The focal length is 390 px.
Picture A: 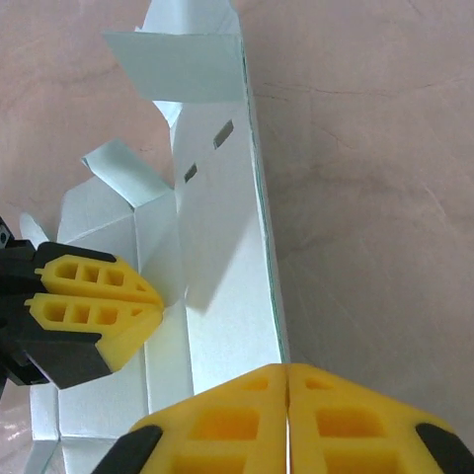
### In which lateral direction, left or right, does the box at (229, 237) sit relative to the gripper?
Left, as far as I can tell.

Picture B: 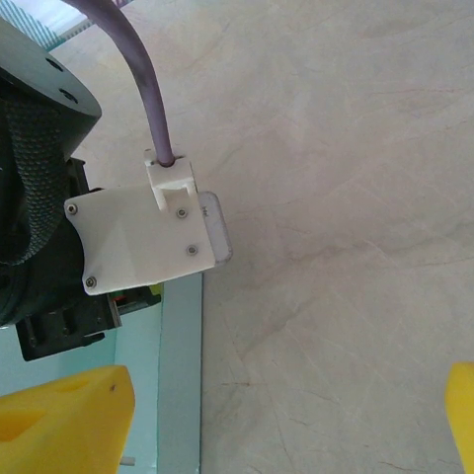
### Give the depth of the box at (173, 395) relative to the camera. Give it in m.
Depth: 0.262 m.

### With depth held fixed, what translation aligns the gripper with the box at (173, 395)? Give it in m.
Move 0.076 m to the left and 0.139 m down.

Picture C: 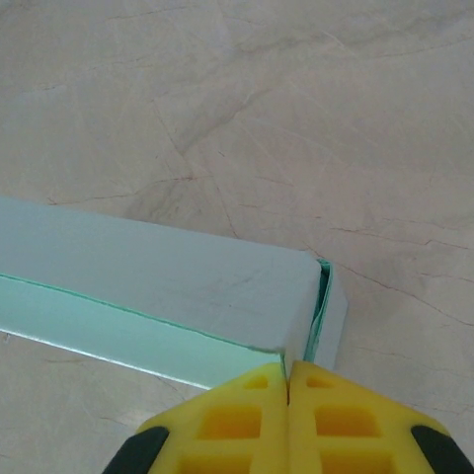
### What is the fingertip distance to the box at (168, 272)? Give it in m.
0.042 m.

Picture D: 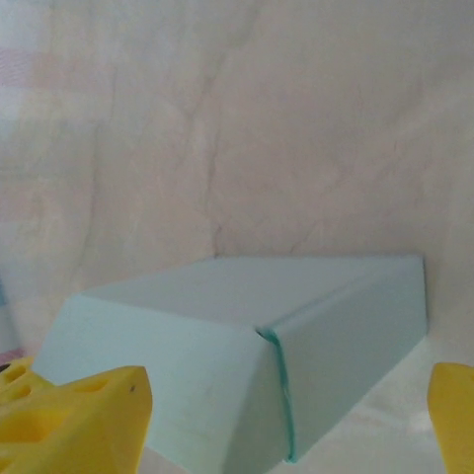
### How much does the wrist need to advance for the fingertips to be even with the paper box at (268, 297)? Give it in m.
The paper box at (268, 297): 0.051 m.

